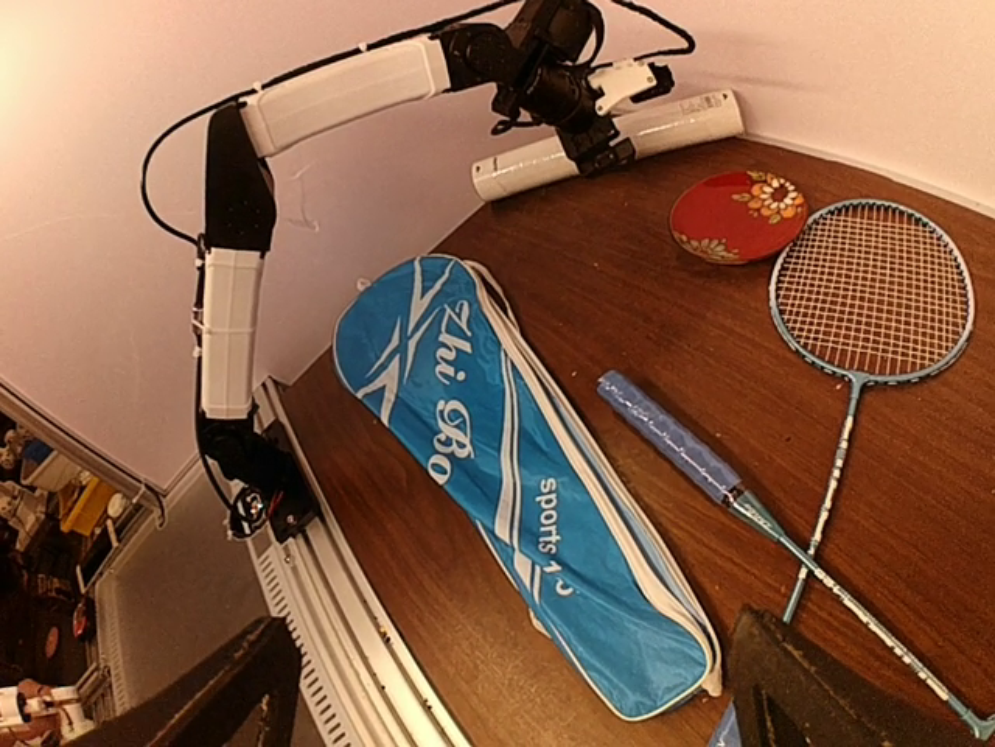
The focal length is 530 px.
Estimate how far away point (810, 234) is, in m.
0.477
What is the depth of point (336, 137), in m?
0.684
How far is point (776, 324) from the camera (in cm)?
43.8
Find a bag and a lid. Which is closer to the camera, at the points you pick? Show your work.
Bag: pixel (432, 354), depth: about 60.7 cm
Lid: pixel (737, 217), depth: about 53.2 cm
Compare the depths: 53.2 < 60.7
Closer to the camera: lid
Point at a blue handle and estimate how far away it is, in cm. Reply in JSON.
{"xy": [678, 444], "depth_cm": 39.2}
